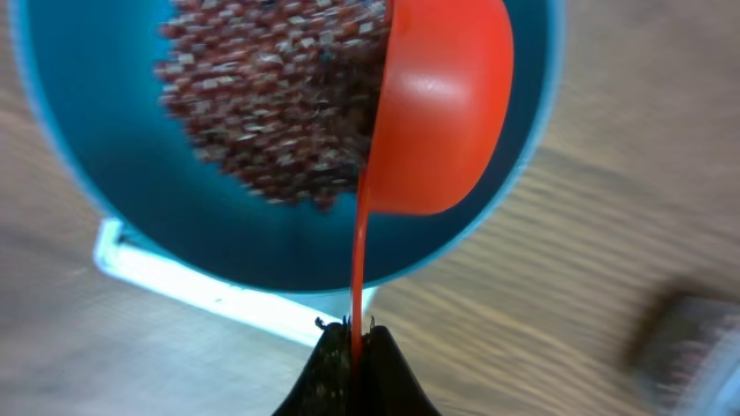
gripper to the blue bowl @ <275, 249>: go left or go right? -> Left.
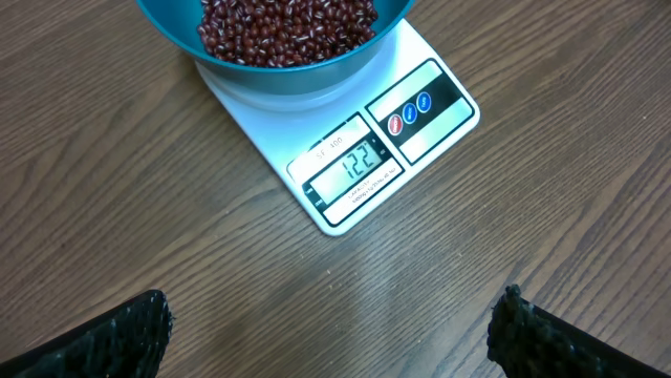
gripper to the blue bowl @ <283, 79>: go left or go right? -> Left.
